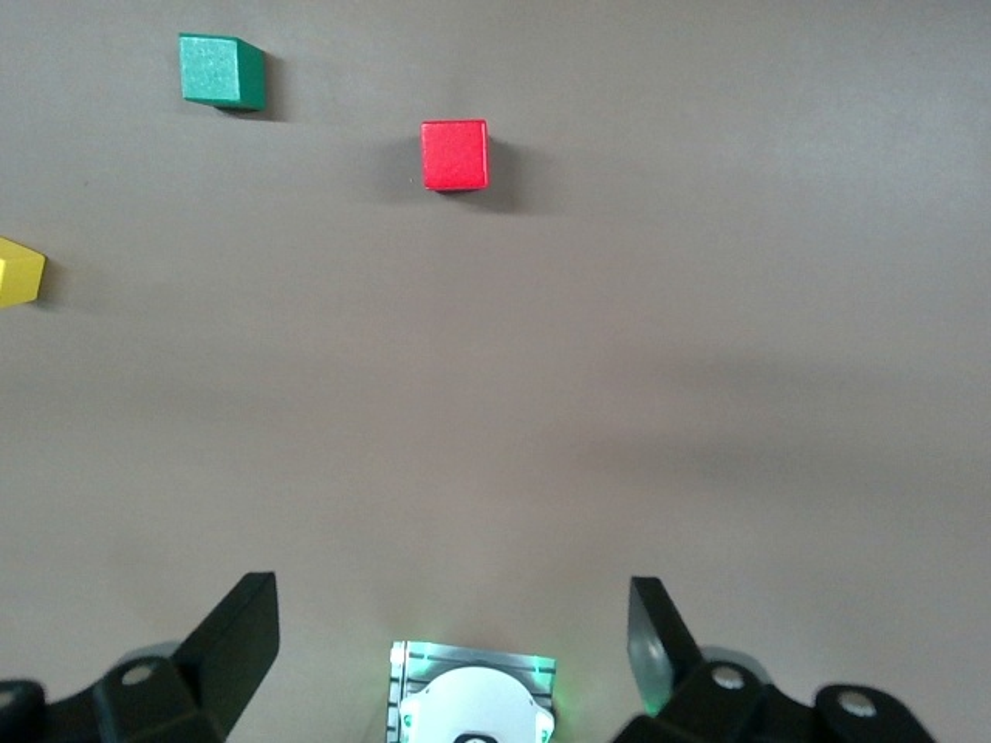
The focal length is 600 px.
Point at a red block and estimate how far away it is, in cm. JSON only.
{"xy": [456, 154], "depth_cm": 45.7}
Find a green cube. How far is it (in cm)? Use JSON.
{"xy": [220, 71], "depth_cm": 48.3}
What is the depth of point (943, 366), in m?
0.586
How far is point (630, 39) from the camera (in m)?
0.511
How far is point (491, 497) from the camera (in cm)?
64.0
